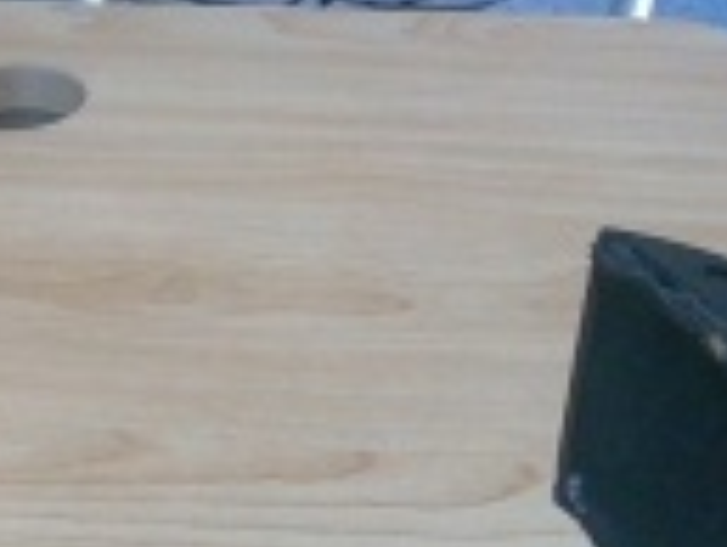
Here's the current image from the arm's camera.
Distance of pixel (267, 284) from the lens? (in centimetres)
Along the camera's viewing axis, pixel (267, 284) is 31.6 centimetres out.
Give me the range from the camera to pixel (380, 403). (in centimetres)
Pixel (380, 403) lies at roughly 28.1 centimetres from the camera.
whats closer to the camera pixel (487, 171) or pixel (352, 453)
Of pixel (487, 171) and pixel (352, 453), the lower depth value goes to pixel (352, 453).
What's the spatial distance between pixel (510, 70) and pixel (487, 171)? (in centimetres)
The actual distance between pixel (510, 70) and pixel (487, 171) is close to 7.4 centimetres.
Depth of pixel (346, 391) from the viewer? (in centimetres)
The image puts pixel (346, 391) at a depth of 28.4 centimetres.
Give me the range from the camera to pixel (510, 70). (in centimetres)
The estimated depth of pixel (510, 70) from the camera is 43.6 centimetres.
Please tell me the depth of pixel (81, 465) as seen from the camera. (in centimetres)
From the viewpoint of this photo, pixel (81, 465) is 25.4 centimetres away.
